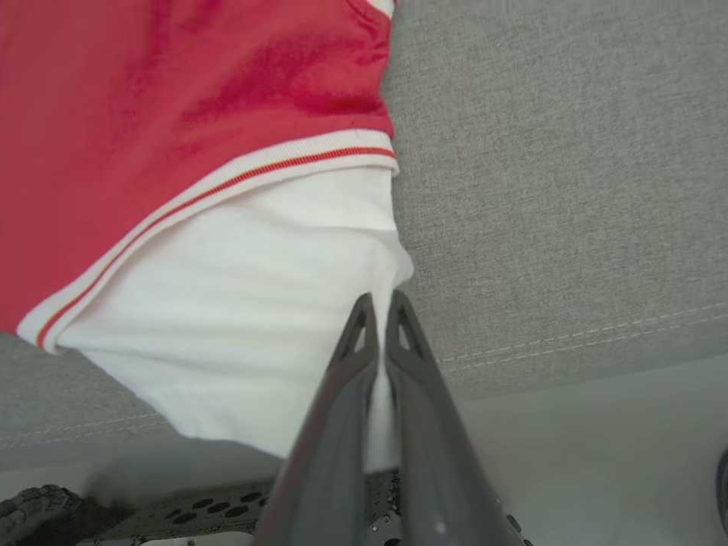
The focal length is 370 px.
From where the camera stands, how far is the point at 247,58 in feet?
0.47

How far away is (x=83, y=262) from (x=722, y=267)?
268 mm

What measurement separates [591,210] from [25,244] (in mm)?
240

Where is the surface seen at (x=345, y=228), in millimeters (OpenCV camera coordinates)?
(-7, -16, 139)

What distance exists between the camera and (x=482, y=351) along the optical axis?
160 millimetres

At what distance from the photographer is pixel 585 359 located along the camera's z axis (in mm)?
159

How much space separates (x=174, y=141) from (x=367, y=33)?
8.9cm

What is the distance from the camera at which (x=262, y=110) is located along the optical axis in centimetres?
14.9

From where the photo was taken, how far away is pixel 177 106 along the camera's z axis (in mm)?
149

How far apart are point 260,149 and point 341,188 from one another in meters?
0.04

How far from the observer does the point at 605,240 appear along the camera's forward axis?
15.2 cm

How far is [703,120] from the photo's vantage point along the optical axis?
147mm

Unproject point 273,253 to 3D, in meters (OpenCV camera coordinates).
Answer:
(-0.034, -0.007, 0.142)

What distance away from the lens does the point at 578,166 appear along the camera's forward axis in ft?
0.49

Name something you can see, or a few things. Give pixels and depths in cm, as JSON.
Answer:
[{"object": "white sleeve", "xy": [246, 302], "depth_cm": 14.6}]
